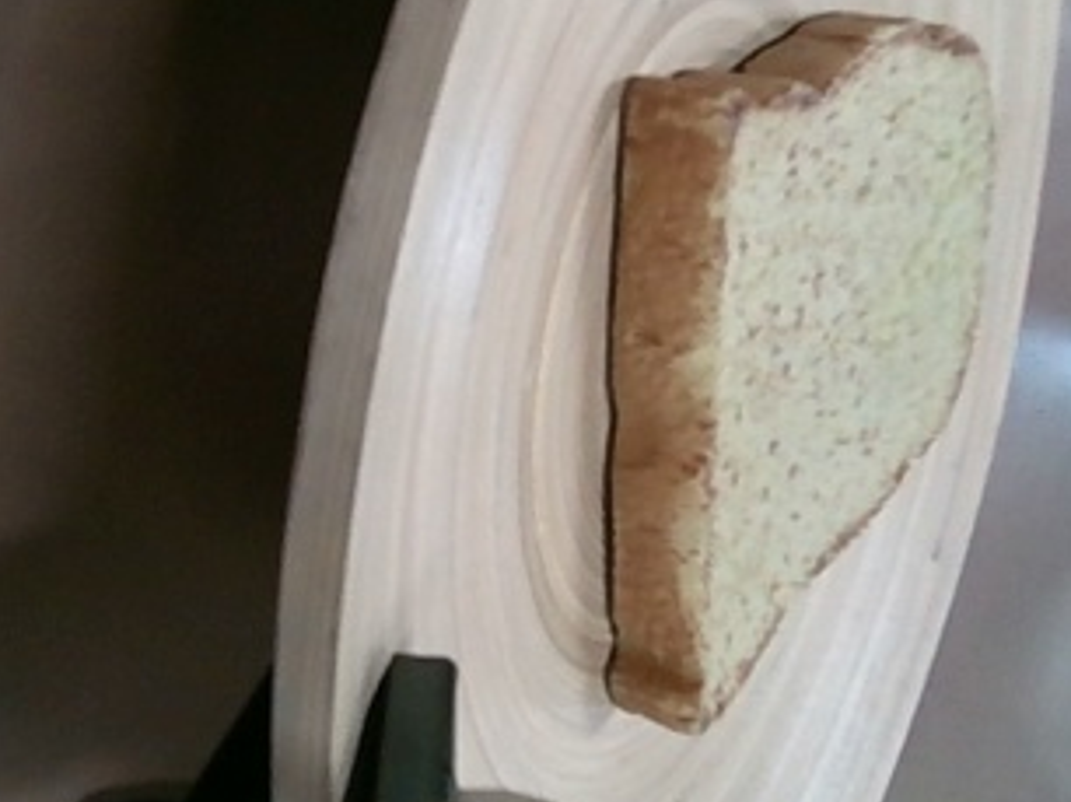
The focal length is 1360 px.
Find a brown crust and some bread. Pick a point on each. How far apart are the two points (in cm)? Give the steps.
Brown crust: at (680, 120), depth ≈ 20.2 cm
Bread: at (806, 190), depth ≈ 22.6 cm
Gap in the image plane ≈ 2.7 cm
Depth gap = 22.6 − 20.2 = 2.4 cm
Total distance = √(gap in the image plane² + depth gap²) = √(2.7² + 2.4²) = 3.6 cm
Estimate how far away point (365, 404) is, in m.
0.12
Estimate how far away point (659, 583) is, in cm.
22.4
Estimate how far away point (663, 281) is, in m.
0.21
